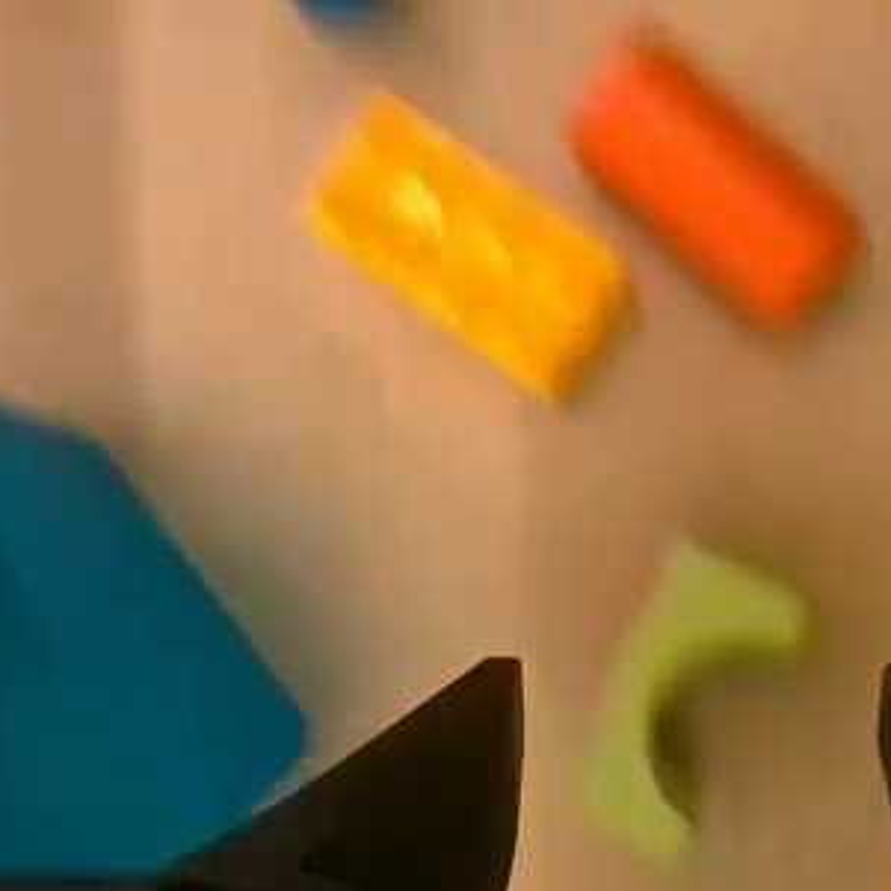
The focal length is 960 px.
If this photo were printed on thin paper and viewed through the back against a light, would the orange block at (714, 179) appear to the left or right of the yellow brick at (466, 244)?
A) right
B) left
B

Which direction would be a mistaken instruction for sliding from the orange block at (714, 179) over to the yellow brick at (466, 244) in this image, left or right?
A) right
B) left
A

